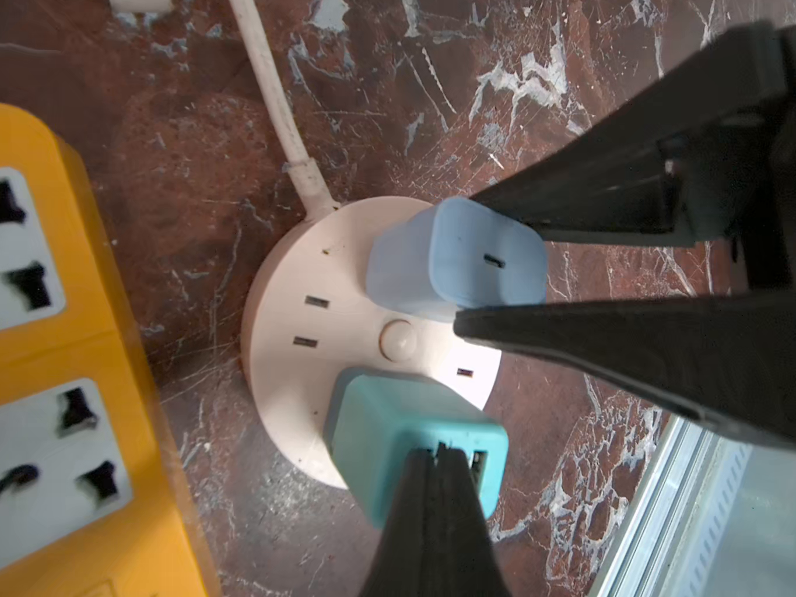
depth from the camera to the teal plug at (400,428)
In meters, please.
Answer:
0.095 meters
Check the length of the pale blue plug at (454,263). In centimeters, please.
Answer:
5.8 centimeters
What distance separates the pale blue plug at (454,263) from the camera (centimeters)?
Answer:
10.2 centimeters
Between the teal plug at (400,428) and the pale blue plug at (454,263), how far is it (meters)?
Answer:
0.040 meters
